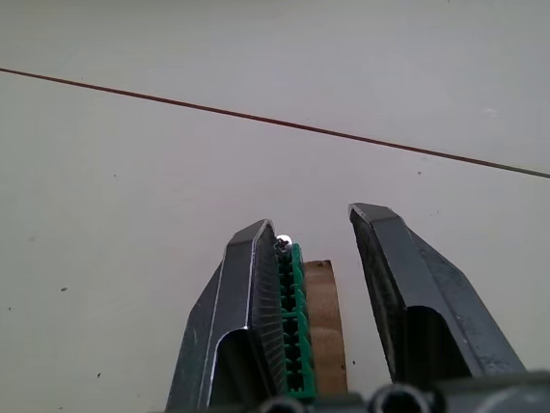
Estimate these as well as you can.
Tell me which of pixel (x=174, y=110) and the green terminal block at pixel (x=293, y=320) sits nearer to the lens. the green terminal block at pixel (x=293, y=320)
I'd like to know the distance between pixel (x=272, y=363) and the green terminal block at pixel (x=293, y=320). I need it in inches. 1.3 inches
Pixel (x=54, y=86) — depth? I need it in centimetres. 16.5 centimetres
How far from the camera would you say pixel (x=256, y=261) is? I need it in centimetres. 7.8 centimetres
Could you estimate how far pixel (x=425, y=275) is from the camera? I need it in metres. 0.066 metres
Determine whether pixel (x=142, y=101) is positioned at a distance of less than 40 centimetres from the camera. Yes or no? yes
